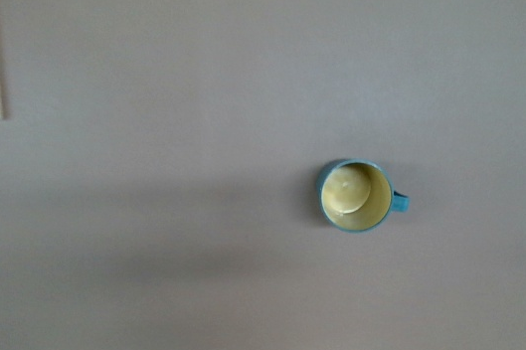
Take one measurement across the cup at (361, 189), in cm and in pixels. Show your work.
True size ~ 9.5 cm
Edge pixels: (322, 210), (387, 176)
Size in the image = sqrt((387 - 322)**2 + (210 - 176)**2) = 73 px
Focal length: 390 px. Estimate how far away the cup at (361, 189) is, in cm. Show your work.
Depth = focal length * true size / size in the image = 390 * 9.5 / 73 = 50.8 cm
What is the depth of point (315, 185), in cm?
51.8
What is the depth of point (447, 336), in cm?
56.5
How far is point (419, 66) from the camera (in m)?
0.49
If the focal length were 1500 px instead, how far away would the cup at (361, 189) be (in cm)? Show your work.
Depth = focal length * true size / size in the image = 1500 * 9.5 / 73 = 195.2 cm
